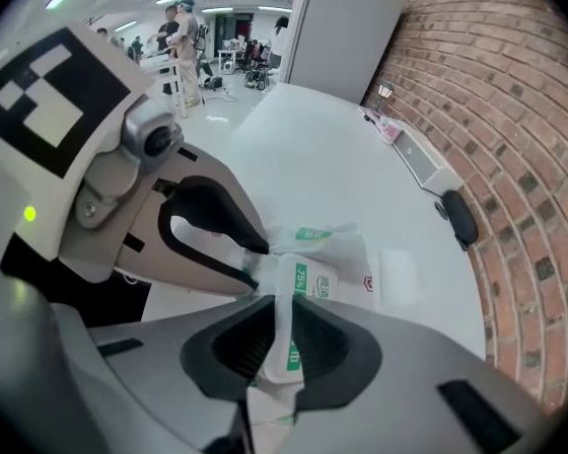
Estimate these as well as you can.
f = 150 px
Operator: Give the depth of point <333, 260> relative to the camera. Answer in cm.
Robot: About 13.8 centimeters.
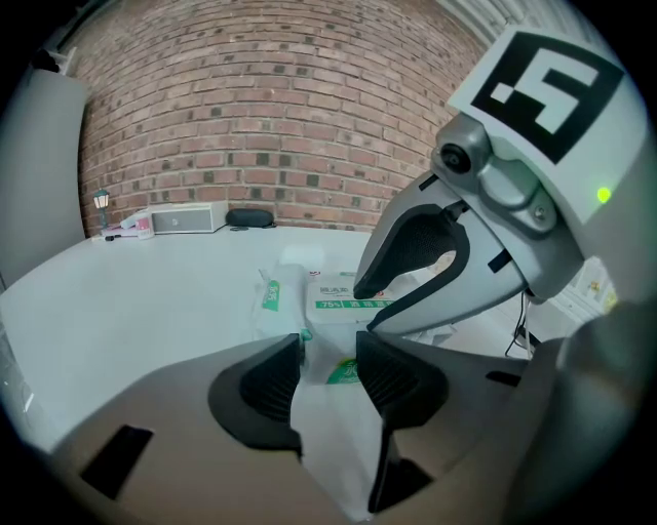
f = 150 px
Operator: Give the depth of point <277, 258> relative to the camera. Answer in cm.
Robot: About 28.3 centimeters.
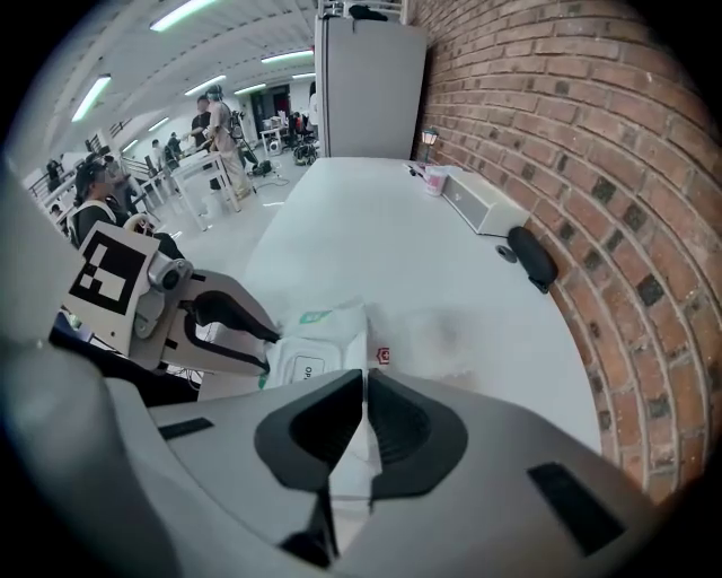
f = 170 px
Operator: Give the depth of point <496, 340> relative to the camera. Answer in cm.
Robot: About 19.9 centimeters.
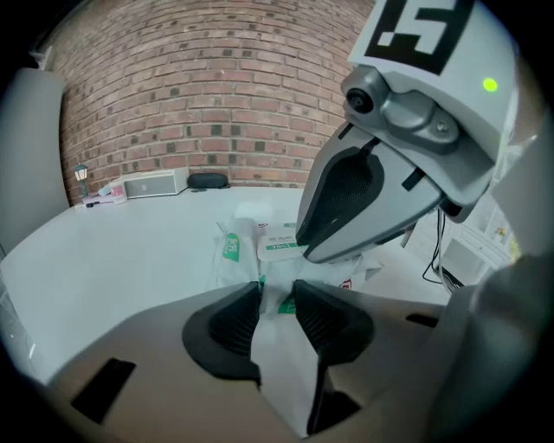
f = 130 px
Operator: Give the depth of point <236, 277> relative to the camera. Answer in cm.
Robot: About 10.3 centimeters.
